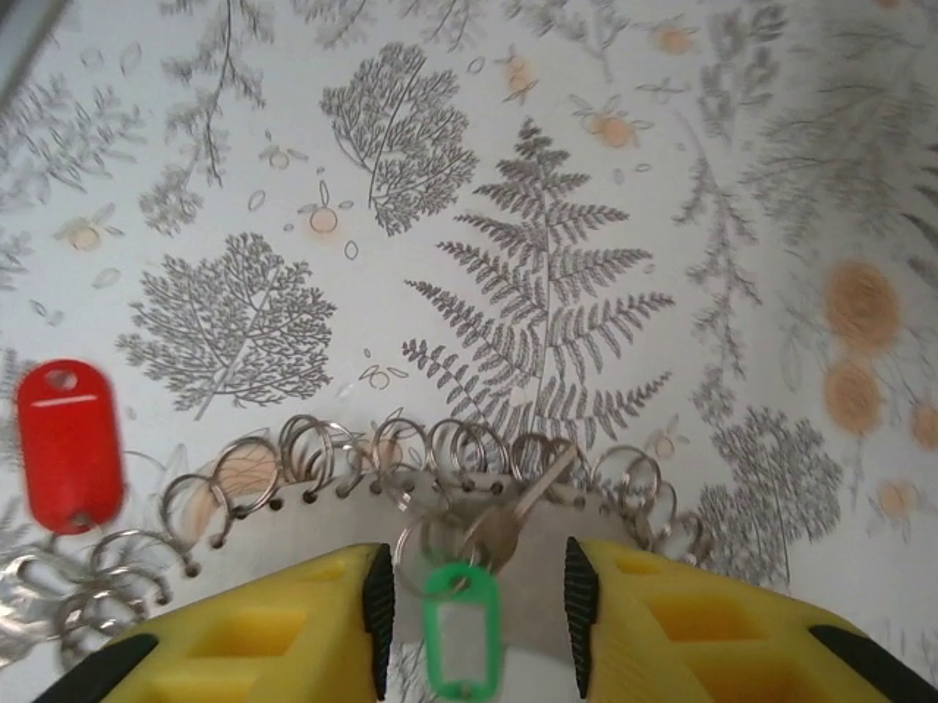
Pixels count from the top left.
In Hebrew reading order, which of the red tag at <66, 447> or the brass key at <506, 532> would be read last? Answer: The red tag.
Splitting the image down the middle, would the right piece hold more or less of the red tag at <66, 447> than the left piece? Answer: Less.
